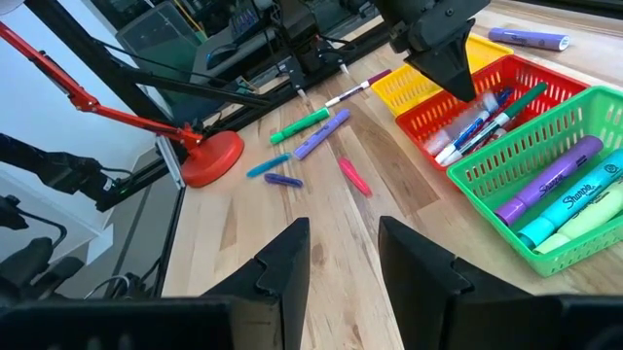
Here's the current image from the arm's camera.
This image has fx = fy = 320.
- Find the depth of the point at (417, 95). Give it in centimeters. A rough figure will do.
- 48 cm.
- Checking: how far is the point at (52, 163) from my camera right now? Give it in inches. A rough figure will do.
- 27 in.
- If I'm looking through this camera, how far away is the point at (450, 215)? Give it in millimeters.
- 325 mm.
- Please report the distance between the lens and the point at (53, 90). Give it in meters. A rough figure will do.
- 2.64 m.
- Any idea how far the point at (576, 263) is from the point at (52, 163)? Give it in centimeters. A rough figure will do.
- 92 cm.
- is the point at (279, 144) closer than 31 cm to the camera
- No.
